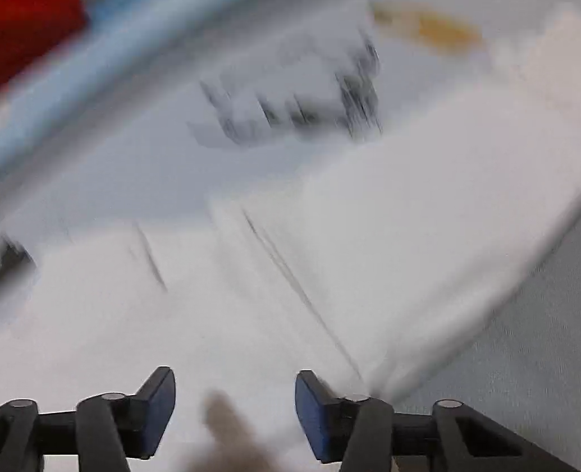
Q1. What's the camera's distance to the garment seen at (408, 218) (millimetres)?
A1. From the lens, the garment seen at (408, 218) is about 251 mm away.

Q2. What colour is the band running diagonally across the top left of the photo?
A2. Light blue

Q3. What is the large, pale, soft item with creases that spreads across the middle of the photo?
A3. A piece of clothing

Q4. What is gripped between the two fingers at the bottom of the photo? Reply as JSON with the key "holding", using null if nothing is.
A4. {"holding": null}

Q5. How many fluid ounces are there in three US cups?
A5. Three US cups is 24 US fluid ounces.

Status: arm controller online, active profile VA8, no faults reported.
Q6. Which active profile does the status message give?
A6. VA8

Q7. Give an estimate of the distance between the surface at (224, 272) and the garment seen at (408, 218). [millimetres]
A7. From the surface at (224, 272) to the garment seen at (408, 218) it is 119 mm.

